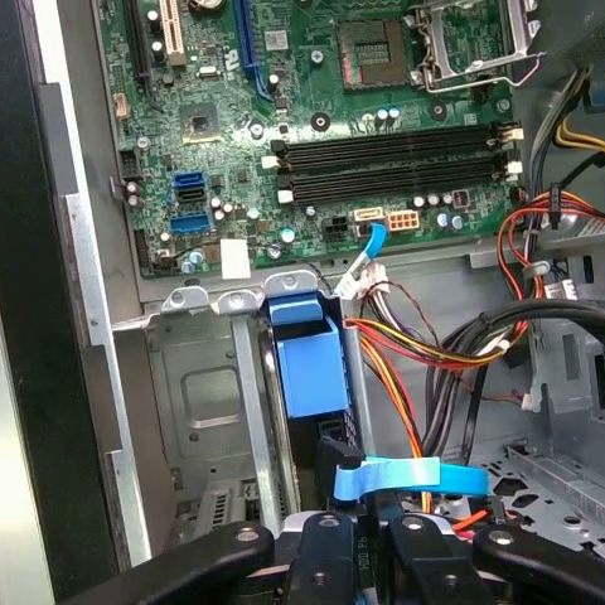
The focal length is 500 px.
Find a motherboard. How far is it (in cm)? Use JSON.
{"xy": [284, 129], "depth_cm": 30.5}
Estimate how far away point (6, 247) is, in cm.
13.9
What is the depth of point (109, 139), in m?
0.290
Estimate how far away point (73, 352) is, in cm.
14.2
